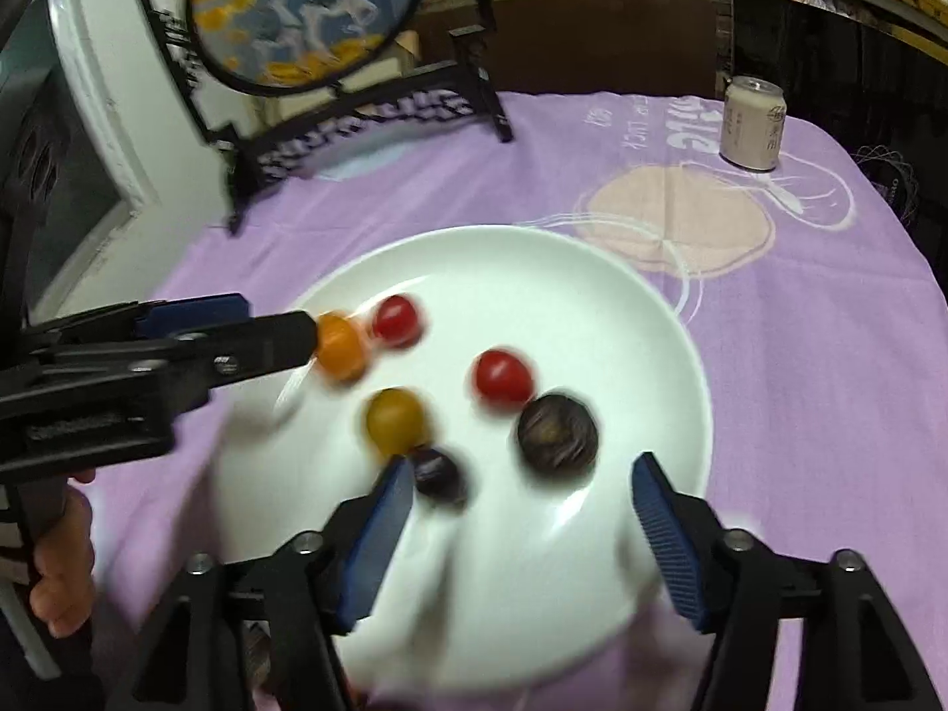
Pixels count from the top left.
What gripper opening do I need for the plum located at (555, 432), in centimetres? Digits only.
3.5
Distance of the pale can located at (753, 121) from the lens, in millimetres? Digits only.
297
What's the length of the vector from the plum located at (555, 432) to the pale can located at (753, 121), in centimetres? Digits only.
35.0
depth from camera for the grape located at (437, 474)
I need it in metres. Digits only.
0.162
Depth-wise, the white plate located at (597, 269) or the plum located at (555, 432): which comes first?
plum
